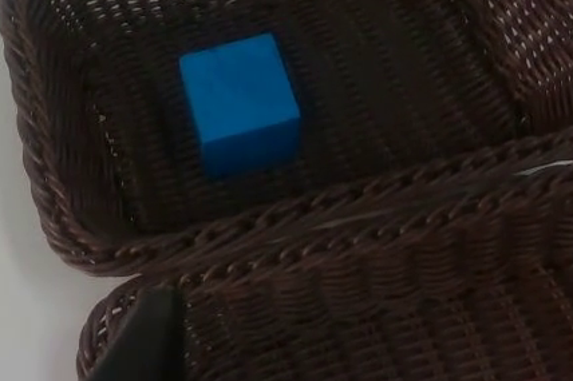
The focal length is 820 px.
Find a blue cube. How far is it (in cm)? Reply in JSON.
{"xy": [245, 110], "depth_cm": 39.4}
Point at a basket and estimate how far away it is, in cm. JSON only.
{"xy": [453, 55], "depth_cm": 47.0}
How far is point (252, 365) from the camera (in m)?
0.391
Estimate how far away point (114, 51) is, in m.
0.474
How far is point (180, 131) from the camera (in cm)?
44.7
